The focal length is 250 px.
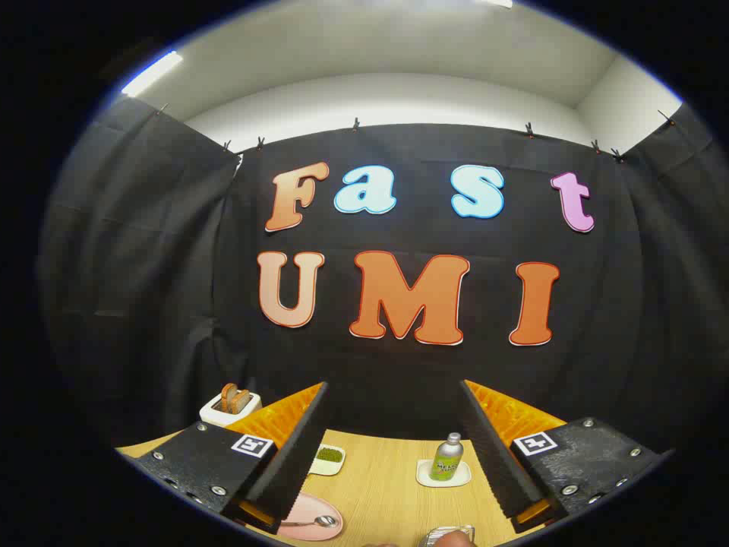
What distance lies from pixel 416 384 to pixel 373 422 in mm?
238

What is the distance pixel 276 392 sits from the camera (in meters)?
0.840

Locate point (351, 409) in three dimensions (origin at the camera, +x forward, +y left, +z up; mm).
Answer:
(739, 58, -531)

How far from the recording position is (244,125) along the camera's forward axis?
3.911 ft

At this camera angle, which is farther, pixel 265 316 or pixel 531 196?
pixel 265 316

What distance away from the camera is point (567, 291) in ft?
1.950

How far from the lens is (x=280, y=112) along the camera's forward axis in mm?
1130

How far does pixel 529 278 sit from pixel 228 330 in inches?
44.95

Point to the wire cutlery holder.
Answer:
(432, 537)

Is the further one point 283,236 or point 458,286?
point 283,236

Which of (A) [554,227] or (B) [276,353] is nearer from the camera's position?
(A) [554,227]

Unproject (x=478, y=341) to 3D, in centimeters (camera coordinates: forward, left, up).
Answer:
(65.3, -33.1, -23.0)

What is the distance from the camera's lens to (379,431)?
2.300 feet

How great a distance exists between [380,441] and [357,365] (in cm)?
30.1

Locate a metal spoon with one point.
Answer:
[320, 520]

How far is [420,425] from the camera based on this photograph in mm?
667

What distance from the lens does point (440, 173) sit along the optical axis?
0.755m

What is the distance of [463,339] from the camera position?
2.179 feet

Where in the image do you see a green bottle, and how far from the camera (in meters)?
[446, 458], 0.353 meters

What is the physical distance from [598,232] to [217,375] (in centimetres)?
164.5
